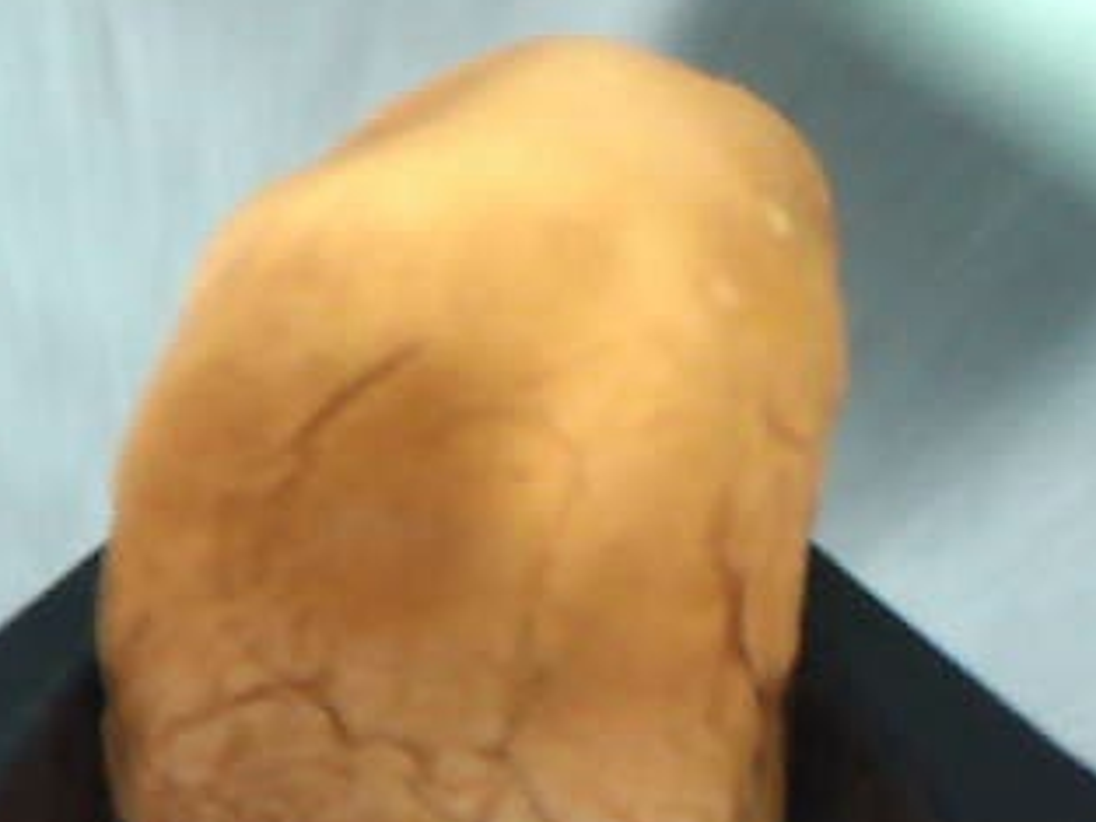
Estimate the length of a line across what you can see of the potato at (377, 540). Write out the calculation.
Actual size ≈ 4.3 cm
Opposite edges: (108, 534), (805, 552)
Size in pixels = √((805 - 108)² + (552 - 534)²) = 697 px
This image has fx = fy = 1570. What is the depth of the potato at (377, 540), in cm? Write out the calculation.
Depth = focal length × actual size / size in pixels = 1570 × 4.3 / 697 = 9.7 cm
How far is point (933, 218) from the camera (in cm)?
18.9
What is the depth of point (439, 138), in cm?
10.1
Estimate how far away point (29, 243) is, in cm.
21.6
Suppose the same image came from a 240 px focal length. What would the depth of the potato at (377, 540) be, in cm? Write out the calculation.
Depth = focal length × actual size / size in pixels = 240 × 4.3 / 697 = 1.5 cm
